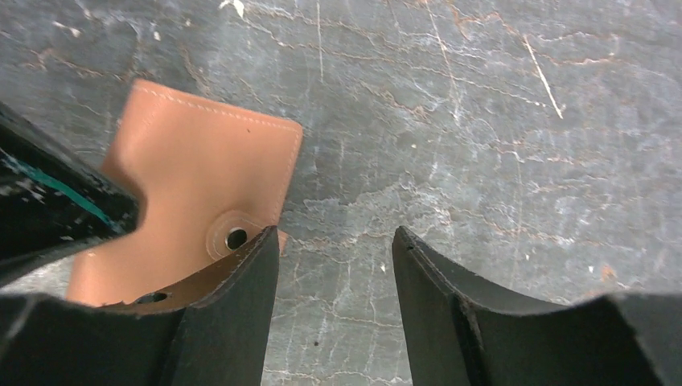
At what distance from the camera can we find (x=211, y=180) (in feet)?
0.41

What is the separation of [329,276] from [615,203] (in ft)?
0.85

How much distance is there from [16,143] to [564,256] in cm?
31.2

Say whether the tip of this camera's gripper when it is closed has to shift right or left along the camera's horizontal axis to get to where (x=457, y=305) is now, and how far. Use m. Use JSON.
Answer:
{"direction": "right", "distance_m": 0.026}

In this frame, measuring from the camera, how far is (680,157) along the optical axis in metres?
0.33

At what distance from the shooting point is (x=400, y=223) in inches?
8.17

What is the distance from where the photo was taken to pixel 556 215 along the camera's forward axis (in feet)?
0.85

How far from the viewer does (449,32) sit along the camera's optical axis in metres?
0.22

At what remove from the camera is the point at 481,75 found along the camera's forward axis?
0.767ft

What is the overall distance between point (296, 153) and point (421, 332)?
0.09 meters

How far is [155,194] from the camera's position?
114 millimetres

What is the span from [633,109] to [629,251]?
12.3 centimetres

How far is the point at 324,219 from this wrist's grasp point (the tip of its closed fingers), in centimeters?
4.0

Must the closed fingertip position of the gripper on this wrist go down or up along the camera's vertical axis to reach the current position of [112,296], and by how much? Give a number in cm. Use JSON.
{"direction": "down", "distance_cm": 1.9}

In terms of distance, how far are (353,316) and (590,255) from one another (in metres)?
0.21

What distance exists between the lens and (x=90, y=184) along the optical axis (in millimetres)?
93

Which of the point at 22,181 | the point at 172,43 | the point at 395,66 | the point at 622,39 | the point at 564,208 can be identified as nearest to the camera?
the point at 22,181

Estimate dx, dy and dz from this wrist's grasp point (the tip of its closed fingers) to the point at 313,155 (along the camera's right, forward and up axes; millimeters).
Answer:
(-12, 38, 37)

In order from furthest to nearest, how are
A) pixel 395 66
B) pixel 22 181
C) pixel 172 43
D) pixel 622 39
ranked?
pixel 622 39, pixel 395 66, pixel 172 43, pixel 22 181

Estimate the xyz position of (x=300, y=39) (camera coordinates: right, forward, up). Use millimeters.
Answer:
(-21, 186, 83)

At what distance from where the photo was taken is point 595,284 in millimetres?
276

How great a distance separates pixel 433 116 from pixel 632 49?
22.7cm

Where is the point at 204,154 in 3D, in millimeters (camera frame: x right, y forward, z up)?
(-47, 120, 14)

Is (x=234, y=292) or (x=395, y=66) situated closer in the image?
(x=234, y=292)

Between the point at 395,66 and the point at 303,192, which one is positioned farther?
the point at 395,66

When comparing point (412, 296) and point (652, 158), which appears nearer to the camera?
point (412, 296)

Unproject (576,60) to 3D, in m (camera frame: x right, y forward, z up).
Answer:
(0.187, 0.271, 0.105)
